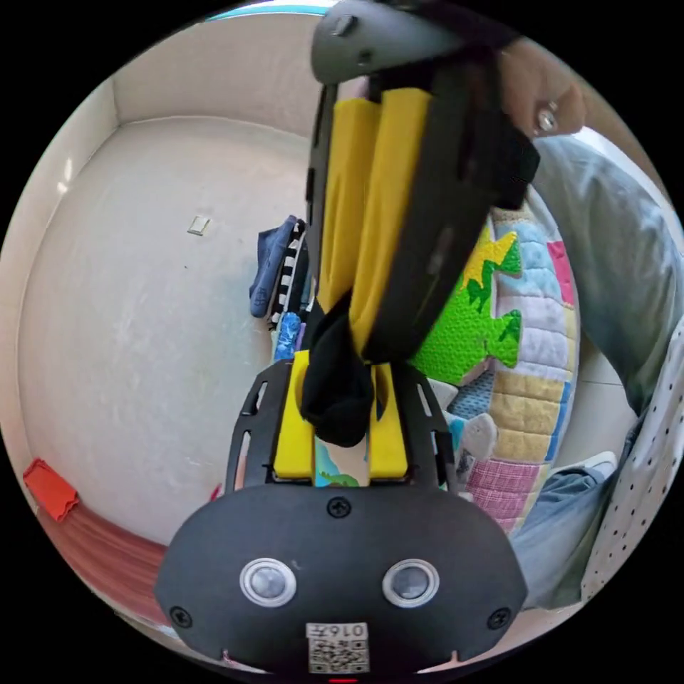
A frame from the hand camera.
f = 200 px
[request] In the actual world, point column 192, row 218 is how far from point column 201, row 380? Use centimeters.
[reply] The distance of point column 192, row 218 from point column 201, row 380 is about 85.3 cm.
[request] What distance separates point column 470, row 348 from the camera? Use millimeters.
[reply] The estimated depth of point column 470, row 348 from the camera is 152 mm.
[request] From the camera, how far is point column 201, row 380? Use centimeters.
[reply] The depth of point column 201, row 380 is 81.8 cm.
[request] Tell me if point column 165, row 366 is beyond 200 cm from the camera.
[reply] no
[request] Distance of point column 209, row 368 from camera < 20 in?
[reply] no
